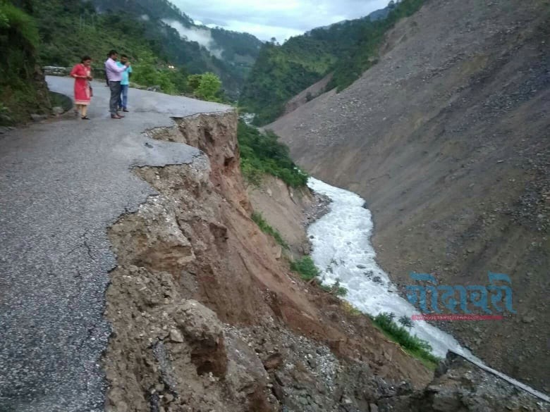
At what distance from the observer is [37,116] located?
856 centimetres

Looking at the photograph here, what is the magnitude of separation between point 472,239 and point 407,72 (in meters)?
24.2

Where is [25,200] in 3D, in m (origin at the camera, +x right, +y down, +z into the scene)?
(-2.86, -0.06, 4.83)

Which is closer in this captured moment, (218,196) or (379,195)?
(218,196)

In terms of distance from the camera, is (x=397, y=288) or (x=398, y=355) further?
(x=397, y=288)

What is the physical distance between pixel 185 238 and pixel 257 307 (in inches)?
88.4

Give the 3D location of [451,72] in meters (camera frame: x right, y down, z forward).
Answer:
(13.60, -10.31, 32.41)

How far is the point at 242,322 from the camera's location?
6078mm

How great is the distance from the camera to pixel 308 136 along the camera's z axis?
3912cm

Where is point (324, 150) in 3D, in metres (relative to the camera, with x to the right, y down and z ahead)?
(4.18, -4.75, 35.91)

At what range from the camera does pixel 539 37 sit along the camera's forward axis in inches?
1081

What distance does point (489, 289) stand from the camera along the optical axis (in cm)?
1589

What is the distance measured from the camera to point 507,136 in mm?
22406

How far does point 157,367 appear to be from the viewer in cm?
328

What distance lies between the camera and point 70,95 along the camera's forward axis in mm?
11086

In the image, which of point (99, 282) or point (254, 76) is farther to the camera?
point (254, 76)

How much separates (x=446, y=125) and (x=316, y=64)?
55.4 m

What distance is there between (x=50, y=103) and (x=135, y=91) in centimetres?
435

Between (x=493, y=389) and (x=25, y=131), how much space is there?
863 centimetres

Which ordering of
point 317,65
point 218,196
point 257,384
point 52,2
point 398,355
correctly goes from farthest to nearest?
point 317,65, point 52,2, point 398,355, point 218,196, point 257,384

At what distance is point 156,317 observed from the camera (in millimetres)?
3697

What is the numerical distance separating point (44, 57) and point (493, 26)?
32242 millimetres

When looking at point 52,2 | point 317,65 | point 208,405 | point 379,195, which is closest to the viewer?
point 208,405
